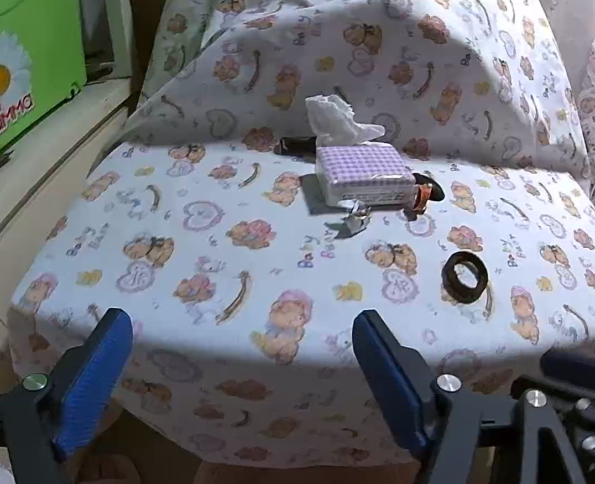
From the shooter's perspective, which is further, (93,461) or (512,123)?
(93,461)

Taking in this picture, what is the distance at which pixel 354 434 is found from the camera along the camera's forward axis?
0.809 ft

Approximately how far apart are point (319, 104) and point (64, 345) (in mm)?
286

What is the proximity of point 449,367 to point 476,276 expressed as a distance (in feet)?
0.25

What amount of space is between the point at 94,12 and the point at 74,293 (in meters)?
0.52

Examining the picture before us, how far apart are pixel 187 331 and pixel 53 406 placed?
123 millimetres

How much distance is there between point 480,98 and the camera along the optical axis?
301 mm

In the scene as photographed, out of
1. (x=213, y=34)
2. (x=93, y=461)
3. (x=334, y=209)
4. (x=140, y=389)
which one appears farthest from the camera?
(x=93, y=461)

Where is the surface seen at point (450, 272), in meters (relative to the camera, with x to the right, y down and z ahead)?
(0.107, 0.022, 0.219)

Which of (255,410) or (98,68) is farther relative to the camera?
(98,68)

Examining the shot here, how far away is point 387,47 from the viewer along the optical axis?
0.28 m

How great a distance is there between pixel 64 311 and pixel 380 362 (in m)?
0.19

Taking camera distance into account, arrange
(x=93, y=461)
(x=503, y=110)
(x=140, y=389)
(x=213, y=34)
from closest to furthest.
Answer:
(x=140, y=389)
(x=503, y=110)
(x=213, y=34)
(x=93, y=461)

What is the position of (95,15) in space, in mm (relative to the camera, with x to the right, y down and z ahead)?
(-332, -392, 412)

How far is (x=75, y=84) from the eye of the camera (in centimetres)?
38.4

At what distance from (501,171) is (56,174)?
1.698 feet

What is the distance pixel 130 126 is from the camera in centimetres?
29.8

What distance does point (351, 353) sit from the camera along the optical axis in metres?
0.18

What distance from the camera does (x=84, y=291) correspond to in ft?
0.61

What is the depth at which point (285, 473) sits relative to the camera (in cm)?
45.3

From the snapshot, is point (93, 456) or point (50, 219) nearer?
point (50, 219)

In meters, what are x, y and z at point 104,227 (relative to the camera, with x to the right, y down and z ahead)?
(-0.149, -0.010, 0.233)

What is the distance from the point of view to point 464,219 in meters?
0.27
